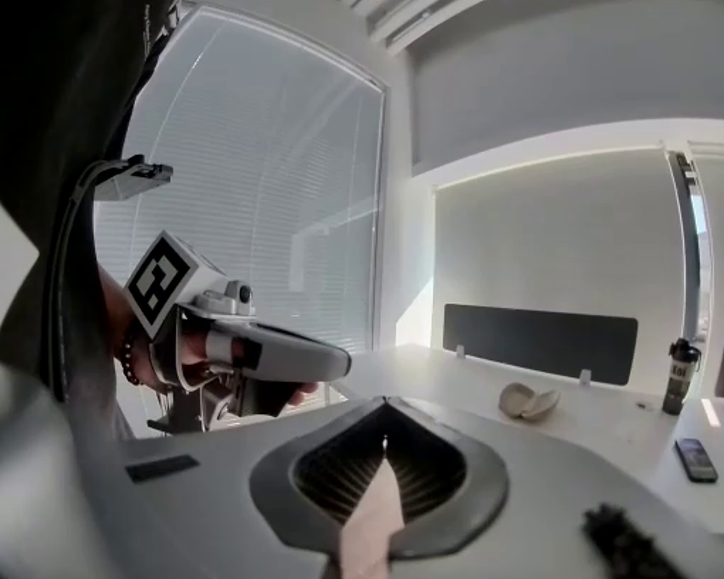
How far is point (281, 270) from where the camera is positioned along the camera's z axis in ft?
2.770

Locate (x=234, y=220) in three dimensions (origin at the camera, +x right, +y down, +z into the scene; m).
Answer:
(-0.484, -0.257, 0.739)

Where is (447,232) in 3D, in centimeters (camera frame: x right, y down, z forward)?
(51.2, -34.9, 119.1)

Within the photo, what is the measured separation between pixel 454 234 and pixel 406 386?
906 mm

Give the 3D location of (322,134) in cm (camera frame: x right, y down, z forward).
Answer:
(-20.7, -75.9, 91.4)

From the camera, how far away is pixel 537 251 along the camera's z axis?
0.795 meters

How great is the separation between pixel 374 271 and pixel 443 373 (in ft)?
1.951

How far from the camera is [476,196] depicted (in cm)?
104.7

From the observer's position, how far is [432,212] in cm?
128.4

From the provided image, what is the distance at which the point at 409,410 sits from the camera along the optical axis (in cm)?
9.0

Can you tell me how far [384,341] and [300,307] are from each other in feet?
1.570

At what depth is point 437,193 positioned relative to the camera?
1255 mm

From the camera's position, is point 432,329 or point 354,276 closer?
point 354,276

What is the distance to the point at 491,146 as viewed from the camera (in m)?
0.824

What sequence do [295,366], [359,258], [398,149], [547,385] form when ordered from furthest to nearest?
[398,149] > [359,258] > [547,385] > [295,366]

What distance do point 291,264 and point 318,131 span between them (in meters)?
0.670

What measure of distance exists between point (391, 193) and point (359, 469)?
123.5 cm

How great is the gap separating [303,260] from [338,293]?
219 millimetres

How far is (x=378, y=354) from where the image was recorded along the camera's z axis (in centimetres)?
100.6

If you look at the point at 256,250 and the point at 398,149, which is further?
the point at 398,149

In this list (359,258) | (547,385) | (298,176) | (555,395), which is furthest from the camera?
(359,258)

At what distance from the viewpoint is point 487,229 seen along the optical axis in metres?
0.995

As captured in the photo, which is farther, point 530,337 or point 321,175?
point 321,175
